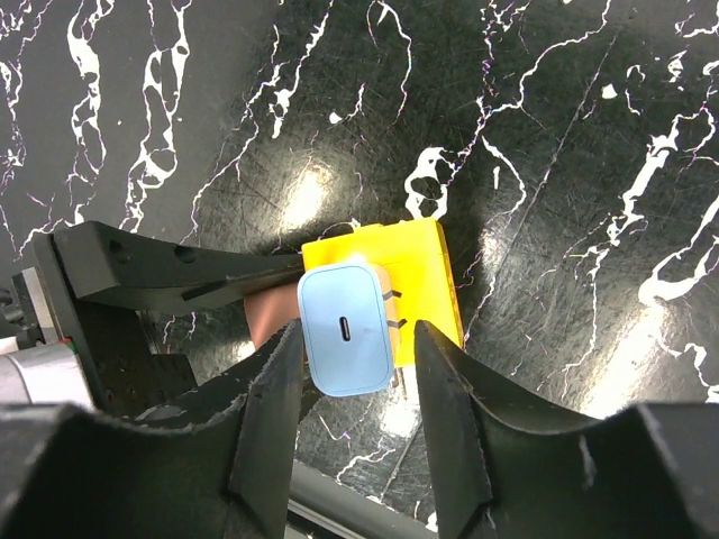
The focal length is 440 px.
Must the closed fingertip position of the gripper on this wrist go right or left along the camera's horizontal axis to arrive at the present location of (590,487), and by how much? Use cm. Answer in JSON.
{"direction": "right", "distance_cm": 2.3}

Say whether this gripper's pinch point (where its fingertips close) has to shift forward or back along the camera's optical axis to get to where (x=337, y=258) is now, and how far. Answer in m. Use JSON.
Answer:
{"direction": "forward", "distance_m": 0.036}

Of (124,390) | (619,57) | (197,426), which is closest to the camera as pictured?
(197,426)

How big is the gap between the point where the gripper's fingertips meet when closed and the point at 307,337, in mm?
18

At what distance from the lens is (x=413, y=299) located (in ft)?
0.59

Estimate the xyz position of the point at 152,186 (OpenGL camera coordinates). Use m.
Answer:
(-0.126, 0.052, -0.261)

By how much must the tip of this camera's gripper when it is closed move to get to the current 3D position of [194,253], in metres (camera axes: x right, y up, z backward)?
(-0.064, 0.028, -0.021)

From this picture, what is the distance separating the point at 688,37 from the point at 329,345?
21.7cm

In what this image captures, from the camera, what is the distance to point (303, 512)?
27.7 centimetres

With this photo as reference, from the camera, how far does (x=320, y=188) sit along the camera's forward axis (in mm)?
242

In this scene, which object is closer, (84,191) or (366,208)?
(366,208)

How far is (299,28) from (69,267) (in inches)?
6.90

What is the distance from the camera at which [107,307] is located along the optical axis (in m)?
0.14

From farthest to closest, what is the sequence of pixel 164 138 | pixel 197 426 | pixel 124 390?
pixel 164 138 → pixel 124 390 → pixel 197 426

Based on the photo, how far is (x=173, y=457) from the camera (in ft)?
0.16

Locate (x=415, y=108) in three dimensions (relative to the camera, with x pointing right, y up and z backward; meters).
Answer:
(0.026, 0.086, -0.228)

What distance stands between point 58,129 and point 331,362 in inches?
9.68

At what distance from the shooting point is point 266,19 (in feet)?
0.77

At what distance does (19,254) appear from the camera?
11.20 inches

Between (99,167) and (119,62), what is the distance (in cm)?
6.3

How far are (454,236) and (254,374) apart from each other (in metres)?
0.16

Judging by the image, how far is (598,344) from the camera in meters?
0.23

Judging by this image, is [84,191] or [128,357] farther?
[84,191]

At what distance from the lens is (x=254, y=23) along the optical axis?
0.775 ft

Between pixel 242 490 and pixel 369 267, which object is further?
pixel 369 267

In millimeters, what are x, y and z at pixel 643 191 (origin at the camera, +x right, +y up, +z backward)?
(137, 41, -214)

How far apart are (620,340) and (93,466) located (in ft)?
0.80
